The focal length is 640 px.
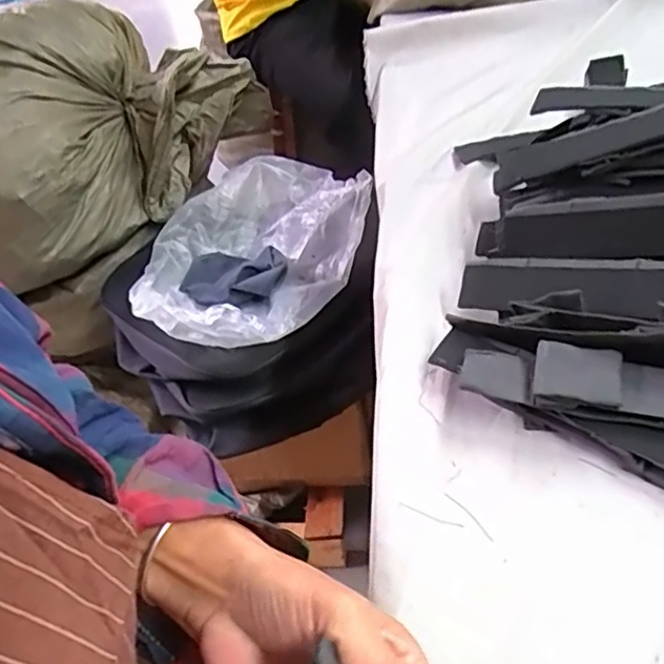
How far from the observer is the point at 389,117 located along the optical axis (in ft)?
3.090

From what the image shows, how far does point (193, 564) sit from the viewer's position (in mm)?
289

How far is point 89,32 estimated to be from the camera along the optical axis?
1207 millimetres

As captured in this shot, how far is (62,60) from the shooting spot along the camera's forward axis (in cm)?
115.3

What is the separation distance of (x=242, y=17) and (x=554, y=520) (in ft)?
4.813

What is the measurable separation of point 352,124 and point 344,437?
70.6 centimetres

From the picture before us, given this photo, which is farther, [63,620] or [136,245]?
[136,245]

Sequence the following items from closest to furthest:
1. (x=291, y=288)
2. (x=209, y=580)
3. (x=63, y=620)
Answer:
1. (x=63, y=620)
2. (x=209, y=580)
3. (x=291, y=288)

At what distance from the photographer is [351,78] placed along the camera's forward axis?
139.0 cm

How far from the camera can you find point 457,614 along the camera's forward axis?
1.165ft

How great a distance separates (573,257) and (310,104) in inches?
43.86

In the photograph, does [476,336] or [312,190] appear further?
[312,190]

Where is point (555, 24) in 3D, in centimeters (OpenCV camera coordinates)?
(37.7, -51.8, 108.0)

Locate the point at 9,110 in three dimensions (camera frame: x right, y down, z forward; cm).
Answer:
(-52.6, -36.1, 104.6)

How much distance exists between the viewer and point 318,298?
40.04 inches

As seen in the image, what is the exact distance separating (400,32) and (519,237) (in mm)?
771

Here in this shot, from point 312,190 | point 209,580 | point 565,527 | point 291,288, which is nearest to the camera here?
point 209,580

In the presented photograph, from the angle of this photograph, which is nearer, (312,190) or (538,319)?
(538,319)

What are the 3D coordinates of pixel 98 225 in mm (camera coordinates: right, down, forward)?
(-417, -190, 1142)

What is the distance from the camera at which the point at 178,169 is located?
4.061 ft

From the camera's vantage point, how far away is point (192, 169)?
1256 mm

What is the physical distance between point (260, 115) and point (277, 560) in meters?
1.208

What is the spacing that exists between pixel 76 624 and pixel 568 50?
1039 millimetres
